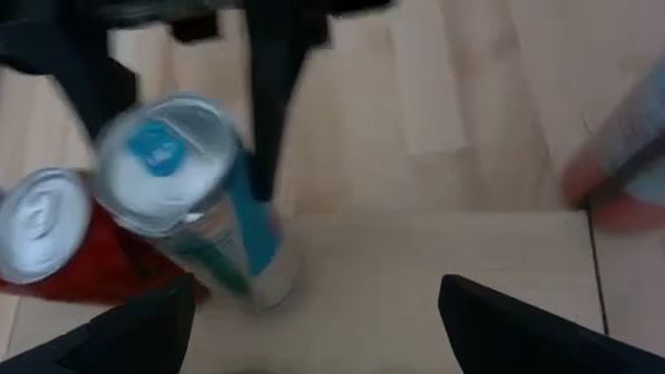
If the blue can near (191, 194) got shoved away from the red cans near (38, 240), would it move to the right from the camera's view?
Yes.

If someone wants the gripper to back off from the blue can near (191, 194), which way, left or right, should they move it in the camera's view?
Right.

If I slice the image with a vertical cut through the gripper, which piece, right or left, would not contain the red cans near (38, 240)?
Right.

